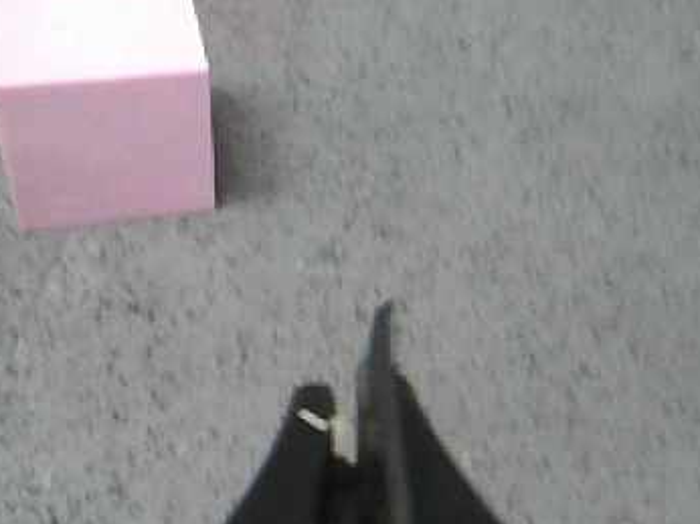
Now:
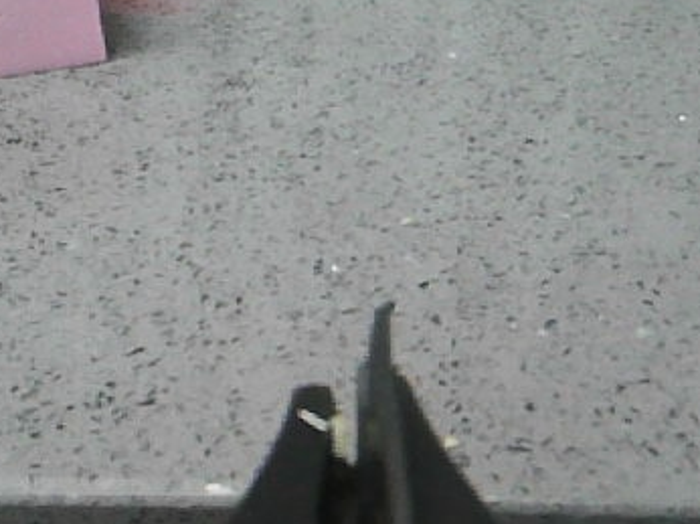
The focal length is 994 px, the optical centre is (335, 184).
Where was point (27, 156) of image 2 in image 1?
[144, 329]
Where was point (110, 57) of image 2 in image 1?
[217, 206]
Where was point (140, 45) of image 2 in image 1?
[244, 191]
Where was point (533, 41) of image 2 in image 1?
[600, 229]
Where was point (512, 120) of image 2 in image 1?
[571, 337]
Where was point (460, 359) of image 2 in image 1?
out of view
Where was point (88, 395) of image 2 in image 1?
out of view
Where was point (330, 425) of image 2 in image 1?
on the gripper
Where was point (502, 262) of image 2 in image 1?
[544, 518]
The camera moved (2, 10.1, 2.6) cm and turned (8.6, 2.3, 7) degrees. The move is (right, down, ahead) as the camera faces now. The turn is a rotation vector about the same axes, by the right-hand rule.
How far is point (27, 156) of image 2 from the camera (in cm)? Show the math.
Match in image 1: (144, 329)
Lens distortion: small
Without the rotation = (144, 329) rotated by (-8.6, -2.3, -7) degrees = (124, 514)
Parallax in y = 514 - 156 = 358 px
Pixels from centre = 514 - 184 = 330 px
Depth = (focal length * move down - pixels from centre * move ahead) / parallax = (994 * 10.1 - 330 * 2.6) / 358 = (10039.4 - 858) / 358 = 9181.4 / 358 = 25.6 cm
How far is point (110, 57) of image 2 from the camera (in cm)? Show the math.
Match in image 1: (217, 206)
Lens distortion: small
Without the rotation = (217, 206) rotated by (-8.6, -2.3, -7) degrees = (187, 374)
Parallax in y = 374 - 57 = 317 px
Pixels from centre = 374 - 184 = 190 px
Depth = (focal length * move down - pixels from centre * move ahead) / parallax = (994 * 10.1 - 190 * 2.6) / 317 = (10039.4 - 494) / 317 = 9545.4 / 317 = 30.1 cm
